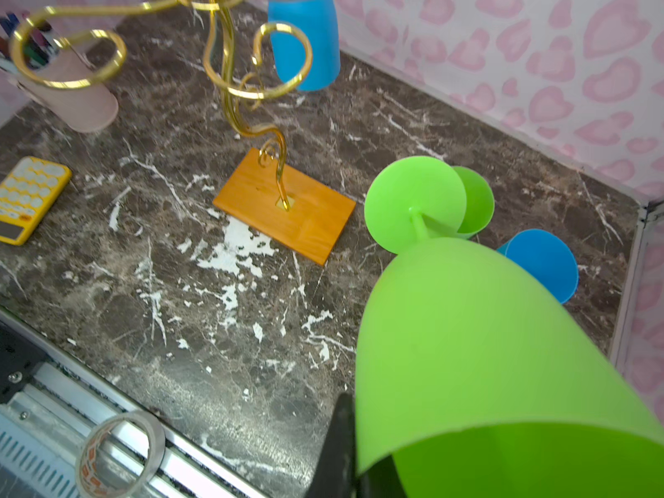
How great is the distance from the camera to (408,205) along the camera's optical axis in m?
0.20

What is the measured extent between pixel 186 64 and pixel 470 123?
1.945 ft

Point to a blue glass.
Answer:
[543,262]

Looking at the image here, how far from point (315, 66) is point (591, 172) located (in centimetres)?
58.3

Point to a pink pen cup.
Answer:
(73, 94)

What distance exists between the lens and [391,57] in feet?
1.96

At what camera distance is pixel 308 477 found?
0.38 m

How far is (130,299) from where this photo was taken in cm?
45.9

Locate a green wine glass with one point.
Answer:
(474,345)

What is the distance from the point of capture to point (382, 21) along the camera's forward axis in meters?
0.55

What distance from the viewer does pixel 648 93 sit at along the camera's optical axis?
0.40m

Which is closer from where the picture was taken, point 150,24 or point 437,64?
point 437,64

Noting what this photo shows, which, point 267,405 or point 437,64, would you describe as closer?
point 267,405

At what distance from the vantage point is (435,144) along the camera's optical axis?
1.757 feet

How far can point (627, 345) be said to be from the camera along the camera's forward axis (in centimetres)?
45.3

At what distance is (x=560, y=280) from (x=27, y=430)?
70.8cm

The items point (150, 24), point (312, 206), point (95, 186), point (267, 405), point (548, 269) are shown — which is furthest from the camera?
point (150, 24)

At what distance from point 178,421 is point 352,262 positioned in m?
0.33

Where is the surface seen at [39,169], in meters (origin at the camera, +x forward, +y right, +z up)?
(0.514, -0.493, 0.126)

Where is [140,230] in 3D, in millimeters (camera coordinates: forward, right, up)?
(492, -316, 29)
